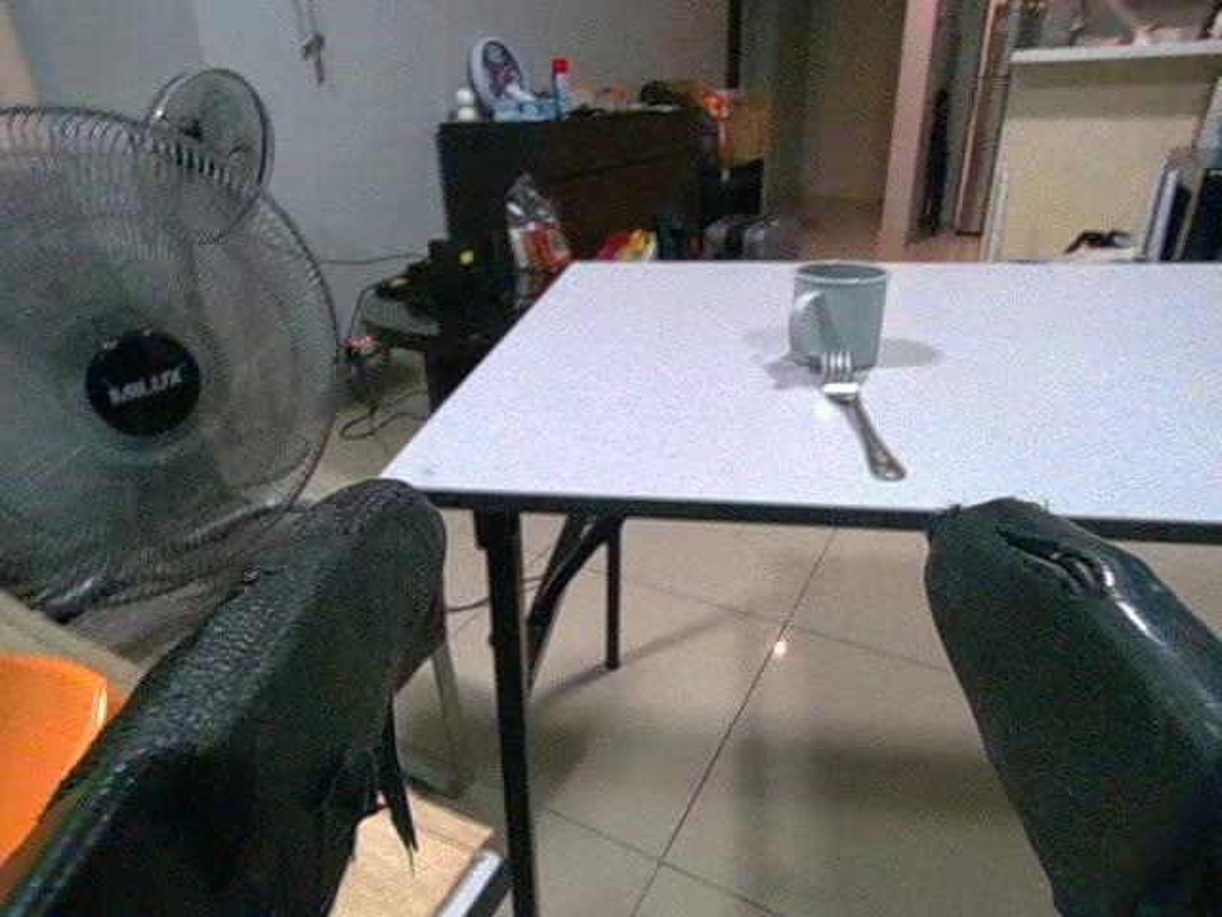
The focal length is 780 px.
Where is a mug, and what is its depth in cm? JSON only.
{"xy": [837, 295], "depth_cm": 59.7}
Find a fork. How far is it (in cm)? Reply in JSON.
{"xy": [842, 390], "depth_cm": 57.8}
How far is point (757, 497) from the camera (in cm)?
45.7
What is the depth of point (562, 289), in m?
0.873
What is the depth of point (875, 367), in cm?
63.4
